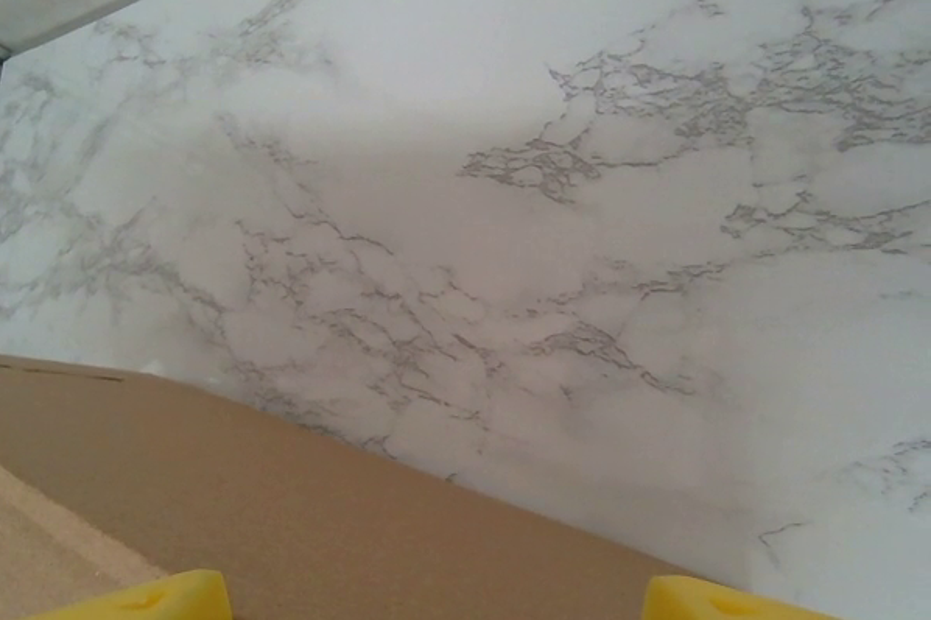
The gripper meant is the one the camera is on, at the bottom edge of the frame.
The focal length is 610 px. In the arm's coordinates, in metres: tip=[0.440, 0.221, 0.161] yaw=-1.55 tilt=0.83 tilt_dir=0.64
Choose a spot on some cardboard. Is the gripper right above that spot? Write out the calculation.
Cardboard: pixel (410, 603)
Spot straight below the gripper: (660, 544)
Offset right in the image ≈ -0.021 m
Offset up in the image ≈ -0.006 m
Image right, in the arm's axes = (cos(yaw), sin(yaw)) = (cos(-1.55), sin(-1.55)) = (0.021, -1.000)
Image up, in the arm's axes = (-sin(yaw), cos(yaw)) = (1.000, 0.021)
Move = offset right × image right + offset up × image up = -0.021 × (0.021, -1.000) + (-0.006) × (1.000, 0.021) = (-0.006, 0.021) m
Target = tip + move = (0.440, 0.221) + (-0.006, 0.021) = (0.434, 0.242) m
Length of the move = √((-0.006)² + 0.021²) = 0.022 m
Lined up (within 0.02 m)? 0.022 ≥ 0.02, so no
